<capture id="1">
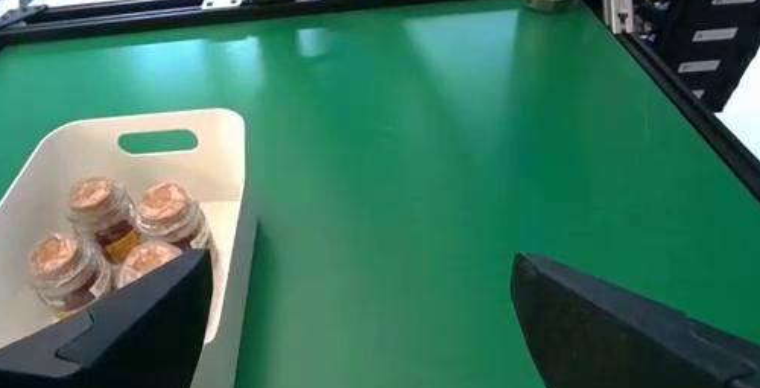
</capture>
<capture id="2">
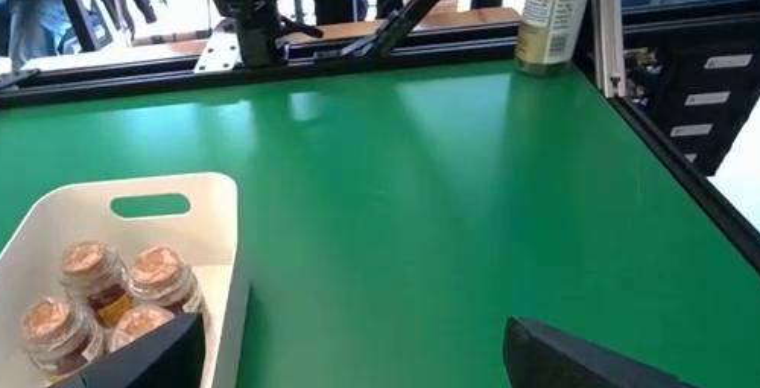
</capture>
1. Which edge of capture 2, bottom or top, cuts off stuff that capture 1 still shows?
Bottom.
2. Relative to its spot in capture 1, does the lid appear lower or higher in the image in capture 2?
Lower.
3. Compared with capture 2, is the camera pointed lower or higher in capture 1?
Lower.
